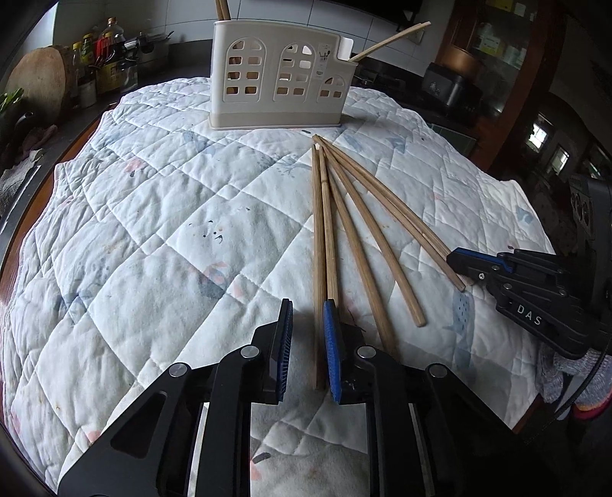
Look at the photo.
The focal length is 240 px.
Input: Compared with the spot at pixel 345,235, is the cream utensil holder near 280,75 closer to the camera?
Output: no
Input: Find the distance between the spot at pixel 236,180 and the cream utensil holder near 280,75.
Output: Straight line: 0.150 m.
Input: farther from camera: the spot at pixel 389,150 or the spot at pixel 381,373?
Output: The spot at pixel 389,150, by depth.
Input: For this image, determine the depth of the spot at pixel 289,290.
Output: 0.141 m or so.
Input: distance camera the spot at pixel 272,307
Output: I'd estimate 0.132 m.
Input: Is the spot at pixel 503,263 less than 0.061 m out from the lens?
Output: no
